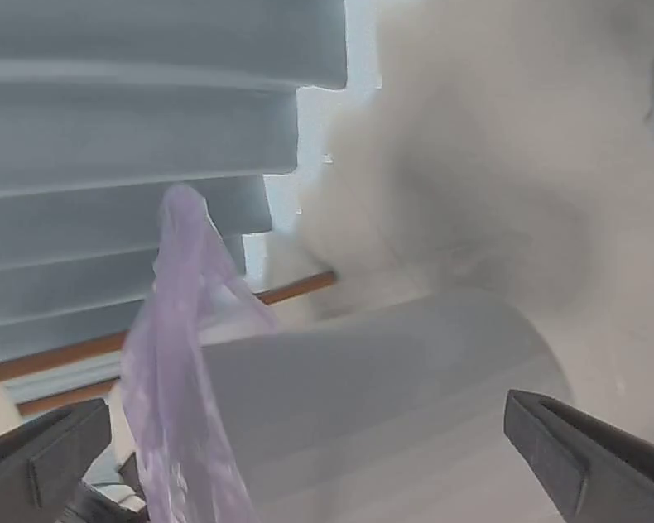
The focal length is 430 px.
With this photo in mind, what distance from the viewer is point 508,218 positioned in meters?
0.541

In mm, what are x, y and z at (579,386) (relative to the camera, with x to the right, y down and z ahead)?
(321, 167, 503)

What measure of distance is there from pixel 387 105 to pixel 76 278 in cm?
69.1

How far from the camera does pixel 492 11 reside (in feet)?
1.556

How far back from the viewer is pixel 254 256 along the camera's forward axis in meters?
1.137

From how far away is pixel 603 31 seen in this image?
15.10 inches

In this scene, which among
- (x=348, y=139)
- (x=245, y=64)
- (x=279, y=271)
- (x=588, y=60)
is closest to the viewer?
(x=588, y=60)

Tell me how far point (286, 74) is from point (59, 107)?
33.5cm

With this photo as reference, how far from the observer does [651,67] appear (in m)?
0.357

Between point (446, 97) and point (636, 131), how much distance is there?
0.261 meters

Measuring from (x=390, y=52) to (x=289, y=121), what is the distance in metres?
0.241

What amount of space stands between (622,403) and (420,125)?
467 millimetres

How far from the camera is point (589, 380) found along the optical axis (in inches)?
19.31

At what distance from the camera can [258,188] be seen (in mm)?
921

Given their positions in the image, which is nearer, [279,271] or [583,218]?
[583,218]

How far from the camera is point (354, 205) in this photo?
2.555 feet

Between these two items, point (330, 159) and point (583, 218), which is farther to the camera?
point (330, 159)

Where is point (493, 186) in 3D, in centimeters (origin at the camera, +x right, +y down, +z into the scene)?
(22.3, -9.6, 54.6)

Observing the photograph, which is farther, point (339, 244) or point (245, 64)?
point (339, 244)

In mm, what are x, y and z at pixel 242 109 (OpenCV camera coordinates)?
(-147, -261, 707)

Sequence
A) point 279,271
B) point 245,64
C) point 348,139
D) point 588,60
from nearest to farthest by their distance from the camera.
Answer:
point 588,60, point 245,64, point 348,139, point 279,271

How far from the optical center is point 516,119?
49.4 centimetres

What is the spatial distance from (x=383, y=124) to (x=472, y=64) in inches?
7.44
